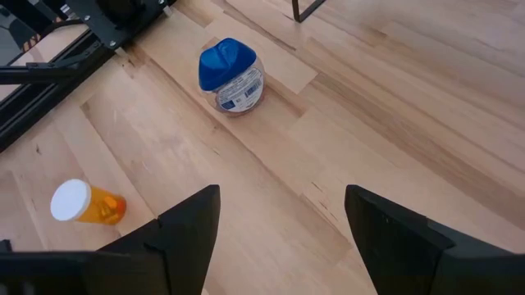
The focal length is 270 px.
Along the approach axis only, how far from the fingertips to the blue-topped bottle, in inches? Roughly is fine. ~7 in
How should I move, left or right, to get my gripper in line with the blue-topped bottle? left
